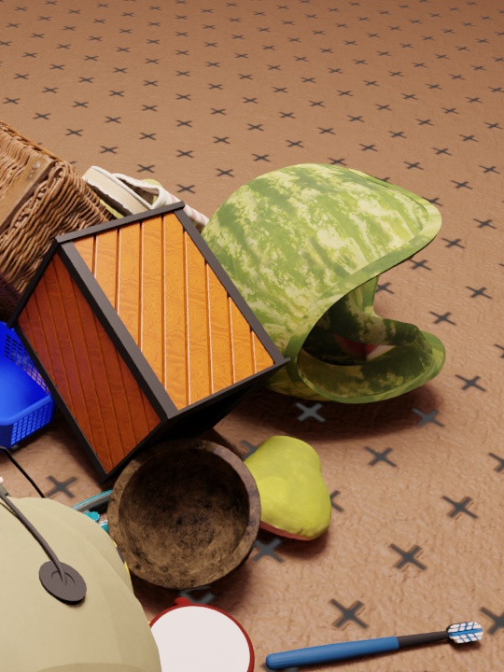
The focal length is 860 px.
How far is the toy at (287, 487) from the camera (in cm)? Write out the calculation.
Opposite edges: (275, 435), (303, 540)
Actual size across the view ≈ 9.3 cm
Size in pixels = √((303 − 275)² + (540 − 435)²) = 109 px
Depth = focal length × actual size / size in pixels = 860 × 9.3 / 109 = 73.4 cm
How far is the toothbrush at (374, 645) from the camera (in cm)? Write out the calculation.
Opposite edges: (266, 661), (482, 630)
Actual size across the view ≈ 16.2 cm
Size in pixels = √((482 − 266)² + (661 − 630)²) = 218 px
Depth = focal length × actual size / size in pixels = 860 × 16.2 / 218 = 63.9 cm
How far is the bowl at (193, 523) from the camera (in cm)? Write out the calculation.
Opposite edges: (107, 514), (261, 514)
Actual size across the view ≈ 12.4 cm
Size in pixels = 261 − 107 = 154 px
Depth = focal length × actual size / size in pixels = 860 × 12.4 / 154 = 69.2 cm
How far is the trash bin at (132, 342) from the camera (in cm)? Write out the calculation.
Opposite edges: (73, 231), (191, 435)
Actual size across the view ≈ 20.8 cm
Size in pixels = √((191 − 73)² + (435 − 231)²) = 236 px
Depth = focal length × actual size / size in pixels = 860 × 20.8 / 236 = 75.8 cm
